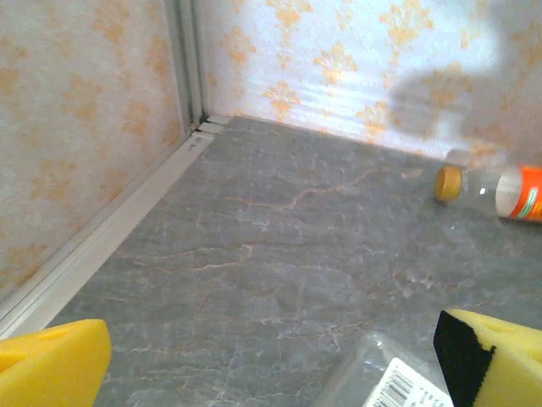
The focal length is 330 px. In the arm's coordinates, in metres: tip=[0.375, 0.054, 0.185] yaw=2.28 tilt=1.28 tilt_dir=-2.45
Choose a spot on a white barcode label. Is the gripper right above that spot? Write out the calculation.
White barcode label: pixel (403, 387)
Where the gripper would land: below the image
Offset right in the image ≈ 0.087 m
Offset up in the image ≈ 0.027 m
Image right, in the arm's axes = (cos(yaw), sin(yaw)) = (cos(2.28), sin(2.28)) = (-0.651, 0.759)
Image up, in the arm's axes = (-sin(yaw), cos(yaw)) = (-0.759, -0.651)
Move = offset right * image right + offset up * image up = 0.087 * (-0.651, 0.759) + 0.027 * (-0.759, -0.651) = (-0.077, 0.048) m
Goal = tip + move = (0.375, 0.054) + (-0.077, 0.048) = (0.298, 0.102) m
Distance to move = sqrt((-0.077)^2 + 0.048^2) = 0.091 m
Lined up (within 0.02 m)? 0.091 >= 0.02, so no
